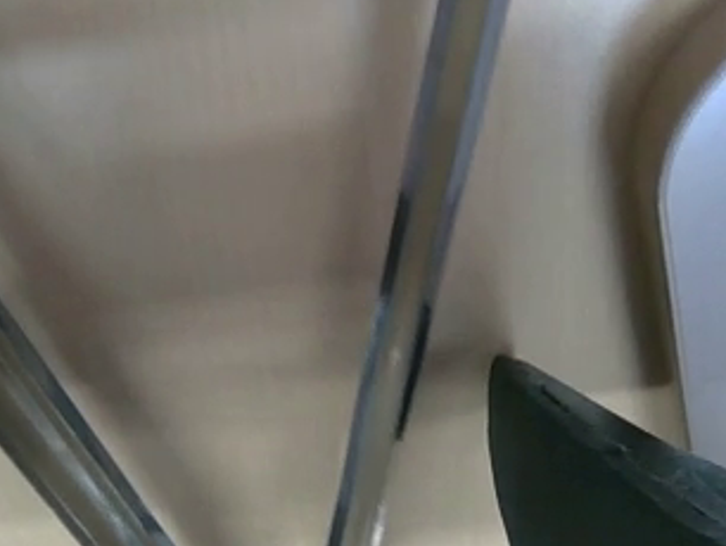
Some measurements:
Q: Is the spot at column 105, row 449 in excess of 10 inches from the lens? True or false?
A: false
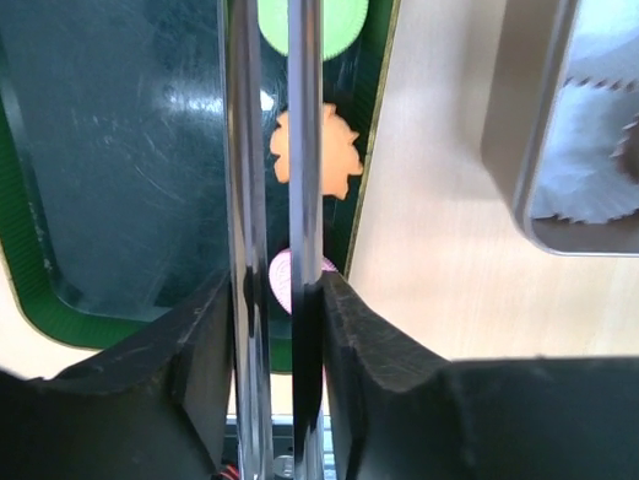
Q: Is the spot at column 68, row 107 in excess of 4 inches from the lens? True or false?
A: true
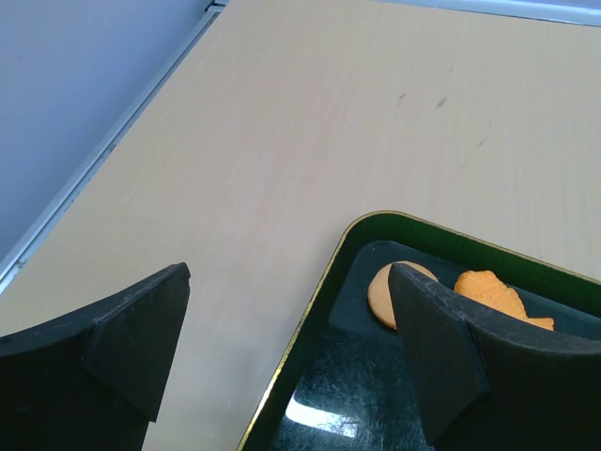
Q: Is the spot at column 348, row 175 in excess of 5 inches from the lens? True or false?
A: true
